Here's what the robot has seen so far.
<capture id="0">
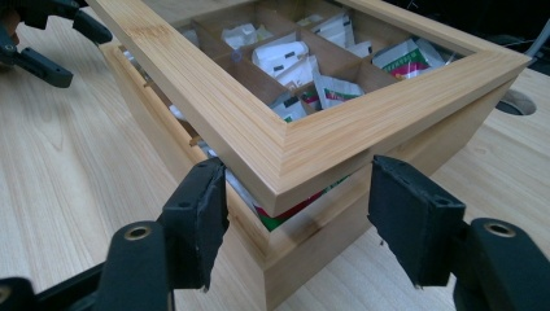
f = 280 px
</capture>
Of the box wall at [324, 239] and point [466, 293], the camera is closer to point [466, 293].
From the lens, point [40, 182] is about 23 cm away.
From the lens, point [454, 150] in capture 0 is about 24 cm away.
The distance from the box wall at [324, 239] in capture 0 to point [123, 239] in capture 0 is 10 cm.
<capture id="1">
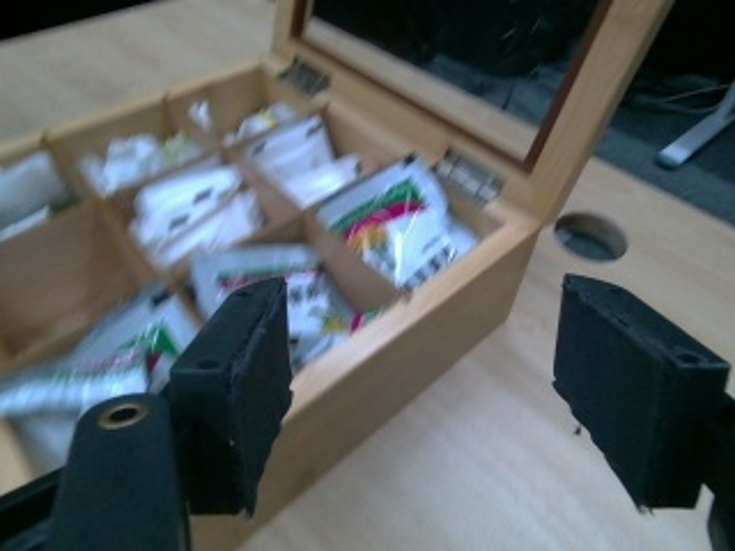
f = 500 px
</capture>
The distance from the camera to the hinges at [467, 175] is 26 cm.
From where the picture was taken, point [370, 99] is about 29 cm away.
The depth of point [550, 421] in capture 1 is 25 cm.
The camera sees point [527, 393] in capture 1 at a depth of 26 cm.
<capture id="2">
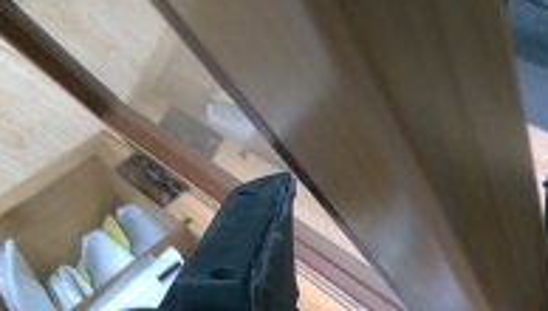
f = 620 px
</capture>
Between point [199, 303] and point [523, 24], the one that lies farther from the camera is point [523, 24].
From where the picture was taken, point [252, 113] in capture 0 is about 11 cm away.
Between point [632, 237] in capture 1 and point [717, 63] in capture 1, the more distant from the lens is point [717, 63] in capture 1.
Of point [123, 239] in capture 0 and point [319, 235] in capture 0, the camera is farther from point [319, 235] in capture 0.
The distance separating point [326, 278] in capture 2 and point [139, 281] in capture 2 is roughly 7 cm.
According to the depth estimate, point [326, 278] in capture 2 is 20 cm from the camera.
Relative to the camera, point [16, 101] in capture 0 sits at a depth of 30 cm.
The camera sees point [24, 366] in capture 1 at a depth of 18 cm.
